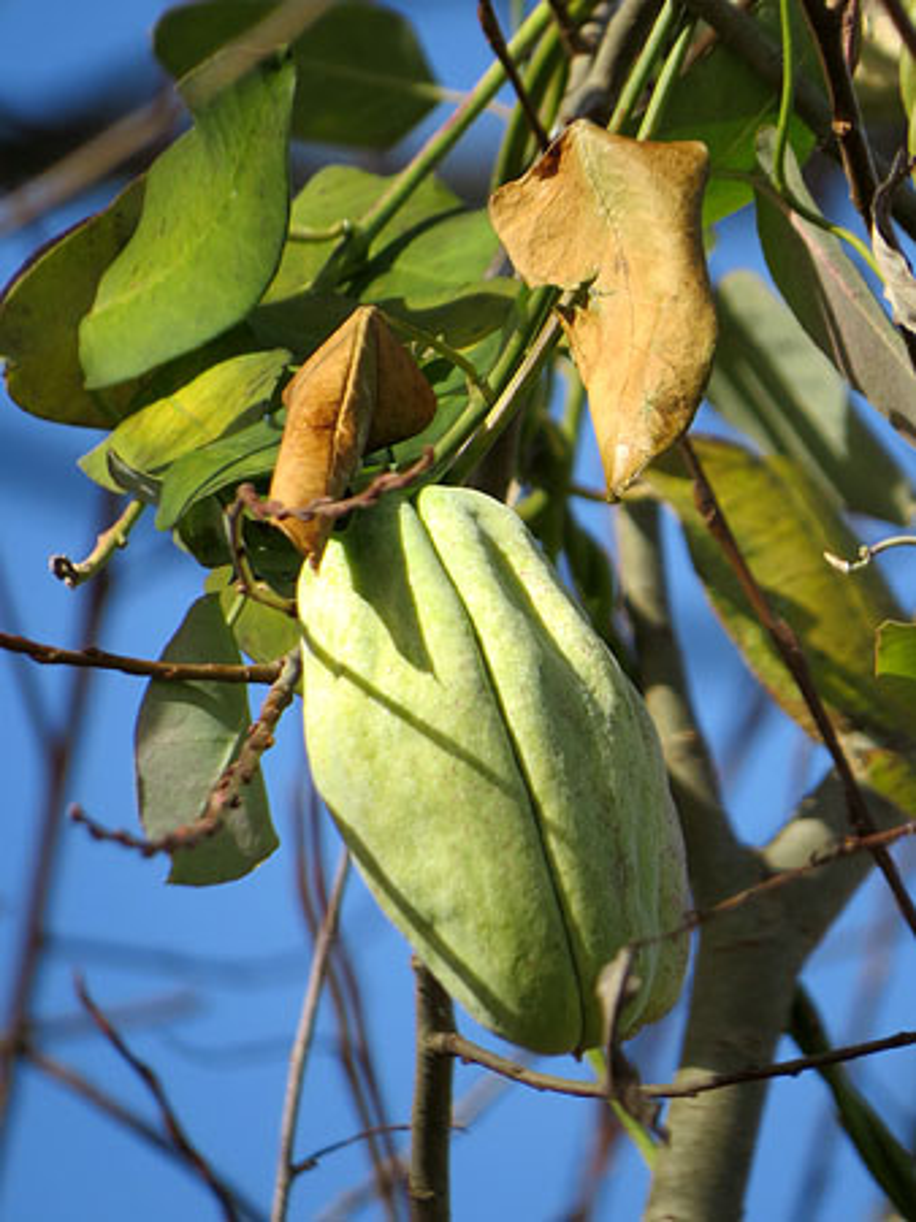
For this image, determine the depth of the yellowing leaf at (621, 280). Measure in cm. A rough figure will do. Answer: 48
Quick one: depth of the green leaf at (199, 234) (cm)? A rough figure will do. Answer: 55
Let me check the distance from the green leaf at (199, 234) to the green fruit pod at (489, 770). Measure in cm. A rough figure will do. Answer: 16
Tell me the distance from the viewpoint to the spot at pixel (584, 887). Measure in cm. A rough figure will do. Answer: 45
the camera and the green fruit pod at (489, 770) less than 100 centimeters apart? Answer: yes
